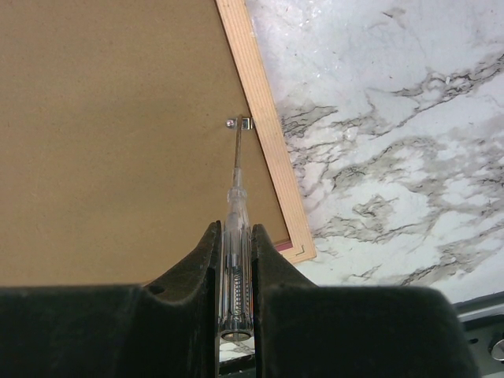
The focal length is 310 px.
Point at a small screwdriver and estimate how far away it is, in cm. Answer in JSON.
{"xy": [235, 313], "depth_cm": 10.0}
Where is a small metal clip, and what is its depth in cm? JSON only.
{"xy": [247, 122], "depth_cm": 20.7}
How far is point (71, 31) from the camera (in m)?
0.176
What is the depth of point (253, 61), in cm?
19.3
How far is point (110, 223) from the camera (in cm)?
22.3
